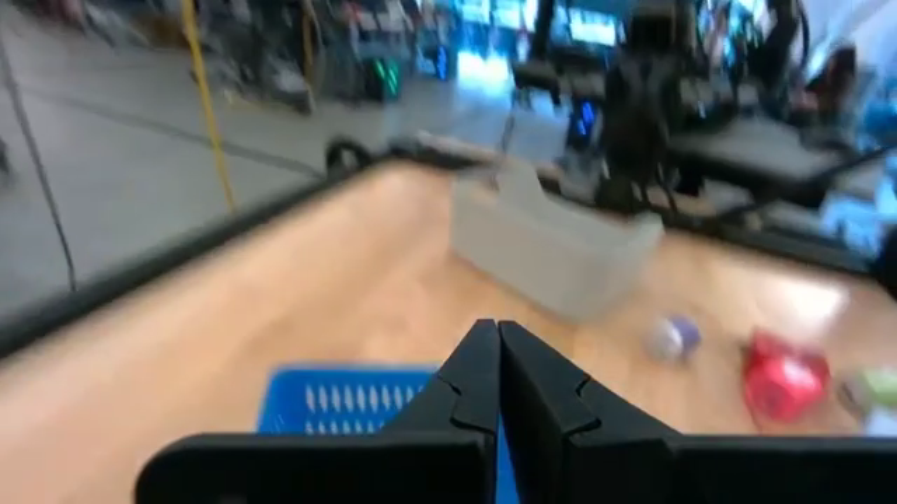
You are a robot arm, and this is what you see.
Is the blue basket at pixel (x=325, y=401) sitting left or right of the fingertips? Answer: Left.
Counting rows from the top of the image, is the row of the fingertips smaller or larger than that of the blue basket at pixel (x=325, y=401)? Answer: Smaller.
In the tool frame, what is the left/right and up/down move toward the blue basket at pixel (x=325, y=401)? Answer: 8.3 centimetres to the left, 11.1 centimetres down.
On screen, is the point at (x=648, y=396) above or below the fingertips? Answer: Below.
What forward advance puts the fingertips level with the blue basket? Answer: About 11.9 centimetres.
